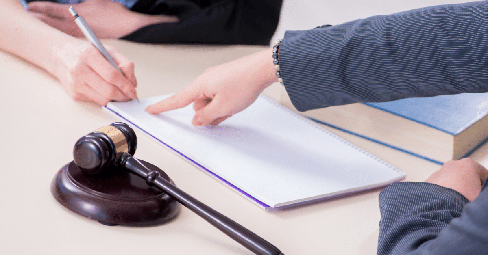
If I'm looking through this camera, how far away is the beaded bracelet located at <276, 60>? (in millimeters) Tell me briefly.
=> Estimated at 607 mm.
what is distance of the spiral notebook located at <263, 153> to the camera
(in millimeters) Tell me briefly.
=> 590 mm from the camera.
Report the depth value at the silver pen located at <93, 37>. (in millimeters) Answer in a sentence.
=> That's 649 mm.
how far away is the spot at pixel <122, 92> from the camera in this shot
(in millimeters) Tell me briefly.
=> Roughly 649 mm from the viewpoint.
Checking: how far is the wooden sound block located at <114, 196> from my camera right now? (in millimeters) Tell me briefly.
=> Somewhere near 457 mm.
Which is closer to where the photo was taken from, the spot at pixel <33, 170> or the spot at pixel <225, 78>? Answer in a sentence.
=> It's the spot at pixel <33, 170>.
